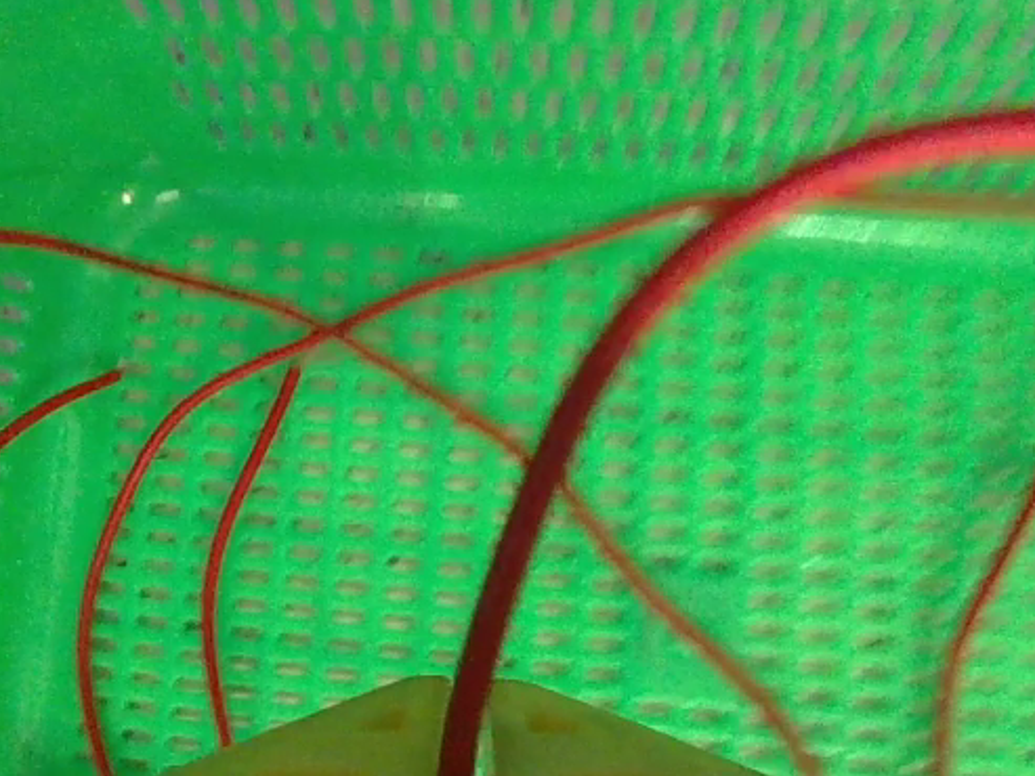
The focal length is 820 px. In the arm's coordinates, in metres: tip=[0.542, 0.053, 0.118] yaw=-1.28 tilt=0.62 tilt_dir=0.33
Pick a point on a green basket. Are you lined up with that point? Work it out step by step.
Green basket: at (320, 118)
Going straight down, the gripper lands at: (479, 635)
Error right in the picture ≈ -0.034 m
Error up in the picture ≈ 0.111 m
Picture right, in the arm's axes = (cos(yaw), sin(yaw)) = (cos(-1.28), sin(-1.28)) = (0.287, -0.958)
Picture up, in the arm's axes = (-sin(yaw), cos(yaw)) = (0.958, 0.287)
Move = error right · picture right + error up · picture up = -0.034 · (0.287, -0.958) + 0.111 · (0.958, 0.287) = (0.097, 0.064) m
New position = tip + move = (0.542, 0.053) + (0.097, 0.064) = (0.639, 0.117) m
Length of the move = √(0.097² + 0.064²) = 0.116 m
Lined up (within 0.02 m)? 0.116 ≥ 0.02, so no
